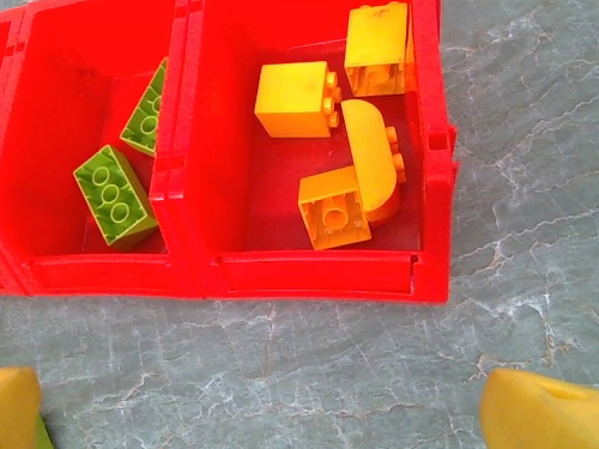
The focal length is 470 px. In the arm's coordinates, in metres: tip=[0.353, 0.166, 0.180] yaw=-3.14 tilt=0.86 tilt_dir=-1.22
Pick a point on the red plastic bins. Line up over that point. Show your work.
Red plastic bins: at (315, 273)
Where the gripper would land: (377, 383)
Error right in the picture ~ -0.019 m
Error up in the picture ~ 0.049 m
Picture right, in the arm's axes = (cos(yaw), sin(yaw)) = (cos(-3.14), sin(-3.14)) = (-1.000, -0.002)
Picture up, in the arm's axes = (-sin(yaw), cos(yaw)) = (0.002, -1.000)
Move = error right * picture right + error up * picture up = -0.019 * (-1.000, -0.002) + 0.049 * (0.002, -1.000) = (0.019, -0.049) m
Target = tip + move = (0.353, 0.166) + (0.019, -0.049) = (0.372, 0.117) m
Distance to move = sqrt(0.019**2 + (-0.049)**2) = 0.053 m
Lined up already (within 0.02 m)? 0.053 >= 0.02, so no
